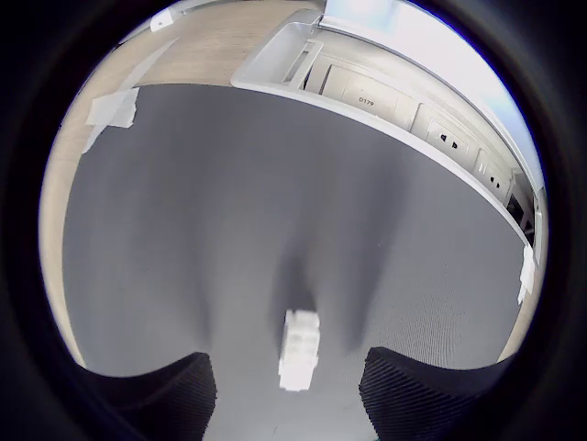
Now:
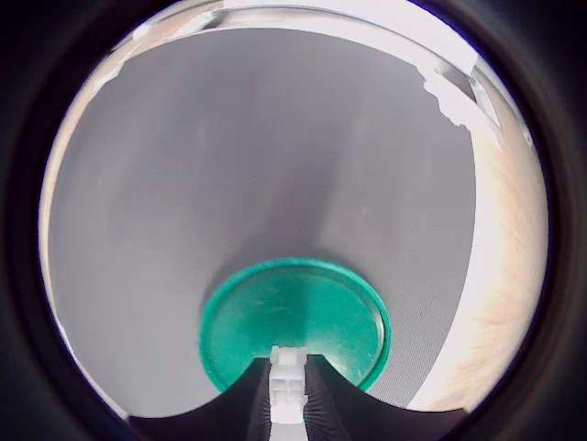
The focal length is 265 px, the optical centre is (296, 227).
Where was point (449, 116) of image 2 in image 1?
[520, 298]
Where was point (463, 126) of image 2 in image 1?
[522, 300]
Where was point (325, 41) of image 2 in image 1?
[495, 231]
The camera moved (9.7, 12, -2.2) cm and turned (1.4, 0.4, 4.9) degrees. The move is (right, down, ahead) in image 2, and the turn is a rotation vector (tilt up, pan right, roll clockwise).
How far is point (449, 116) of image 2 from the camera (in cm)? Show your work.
Match in image 1: (520, 298)
Lens distortion: too large to triangulate
Depth ≈ 11.8 cm
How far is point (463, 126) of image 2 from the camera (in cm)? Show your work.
Match in image 1: (522, 300)
Lens distortion: too large to triangulate
Depth ≈ 11.8 cm
